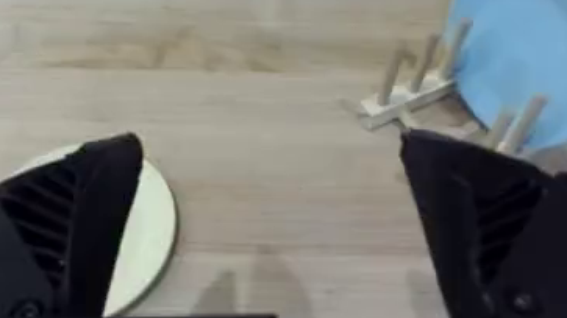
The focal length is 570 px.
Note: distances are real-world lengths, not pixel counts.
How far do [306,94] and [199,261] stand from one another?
0.452 feet

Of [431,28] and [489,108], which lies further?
[431,28]

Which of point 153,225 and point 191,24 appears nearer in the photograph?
point 153,225

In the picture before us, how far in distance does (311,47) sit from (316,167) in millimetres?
103

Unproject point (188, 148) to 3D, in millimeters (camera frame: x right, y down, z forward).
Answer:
(-62, -7, 373)

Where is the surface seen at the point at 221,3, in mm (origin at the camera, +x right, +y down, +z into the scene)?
(-50, -123, 443)

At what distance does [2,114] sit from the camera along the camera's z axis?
0.383m

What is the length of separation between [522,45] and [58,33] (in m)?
0.325

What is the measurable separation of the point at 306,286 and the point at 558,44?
19.2 cm

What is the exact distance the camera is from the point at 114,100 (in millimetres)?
392

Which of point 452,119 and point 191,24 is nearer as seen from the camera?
point 452,119

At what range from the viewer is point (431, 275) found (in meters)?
0.334

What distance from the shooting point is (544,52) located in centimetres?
32.1

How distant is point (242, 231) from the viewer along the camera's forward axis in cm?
34.5

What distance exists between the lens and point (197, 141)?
37.6 centimetres

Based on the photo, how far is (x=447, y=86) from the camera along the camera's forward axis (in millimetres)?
386

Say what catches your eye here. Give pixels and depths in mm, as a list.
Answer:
- yellow-green plate (144, 242): 332 mm
- rack (431, 88): 381 mm

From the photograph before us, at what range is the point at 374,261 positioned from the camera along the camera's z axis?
13.30 inches
